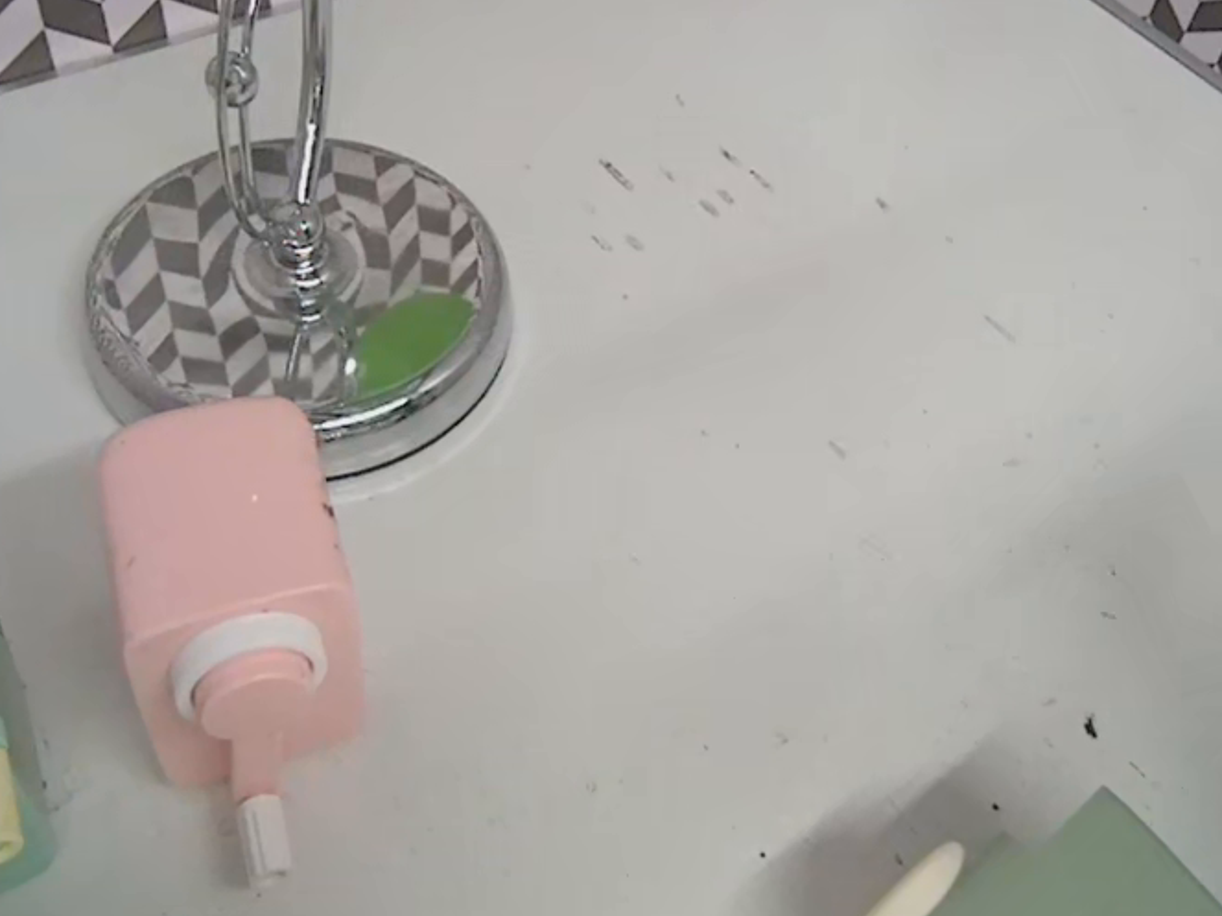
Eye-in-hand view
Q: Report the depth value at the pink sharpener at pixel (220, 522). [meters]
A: Maybe 0.304 m.
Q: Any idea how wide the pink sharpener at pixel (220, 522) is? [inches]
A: Looks like 2.2 in.
